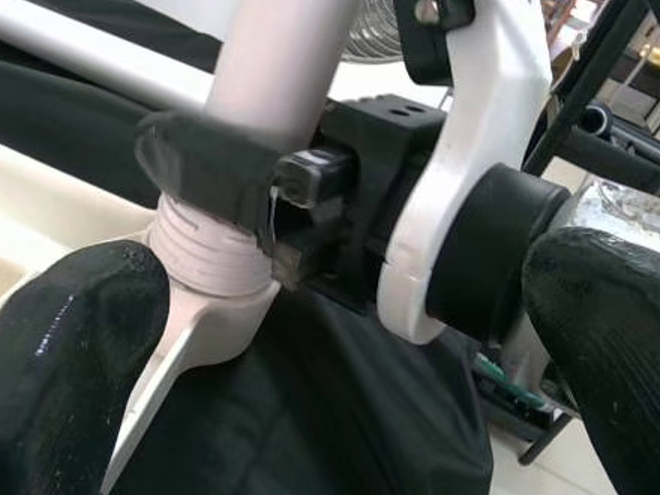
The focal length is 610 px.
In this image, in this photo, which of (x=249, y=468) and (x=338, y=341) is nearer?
(x=249, y=468)

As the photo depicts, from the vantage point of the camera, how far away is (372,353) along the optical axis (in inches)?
10.47

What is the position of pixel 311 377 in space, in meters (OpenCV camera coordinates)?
(-0.007, 0.050, 0.237)

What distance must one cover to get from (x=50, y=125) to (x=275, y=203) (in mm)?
186

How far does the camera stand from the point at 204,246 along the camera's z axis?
208 mm

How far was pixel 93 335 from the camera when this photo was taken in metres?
0.073

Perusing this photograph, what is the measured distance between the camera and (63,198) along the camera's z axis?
0.226 metres

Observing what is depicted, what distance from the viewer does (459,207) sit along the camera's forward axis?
0.503 ft

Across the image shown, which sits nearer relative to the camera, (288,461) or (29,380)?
(29,380)

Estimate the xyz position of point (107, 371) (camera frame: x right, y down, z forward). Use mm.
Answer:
(-28, 16, 77)

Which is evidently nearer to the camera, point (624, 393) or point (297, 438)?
point (624, 393)

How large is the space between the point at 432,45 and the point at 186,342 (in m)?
0.122

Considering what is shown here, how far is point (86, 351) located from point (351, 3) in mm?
148

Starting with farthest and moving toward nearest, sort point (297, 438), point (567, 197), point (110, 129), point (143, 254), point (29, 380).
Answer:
point (110, 129) → point (297, 438) → point (567, 197) → point (143, 254) → point (29, 380)

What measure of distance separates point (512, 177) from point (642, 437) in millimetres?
92

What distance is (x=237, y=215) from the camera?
0.180 m

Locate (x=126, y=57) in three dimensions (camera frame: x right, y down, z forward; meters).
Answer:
(-0.120, -0.113, 0.349)

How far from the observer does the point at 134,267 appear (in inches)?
3.46

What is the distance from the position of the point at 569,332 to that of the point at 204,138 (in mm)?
126

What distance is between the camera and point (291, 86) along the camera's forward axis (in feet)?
0.618

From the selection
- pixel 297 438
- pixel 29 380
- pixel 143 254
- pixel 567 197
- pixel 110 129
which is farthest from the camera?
pixel 110 129

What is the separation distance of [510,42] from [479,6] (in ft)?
0.038

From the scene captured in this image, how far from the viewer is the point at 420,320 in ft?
0.537
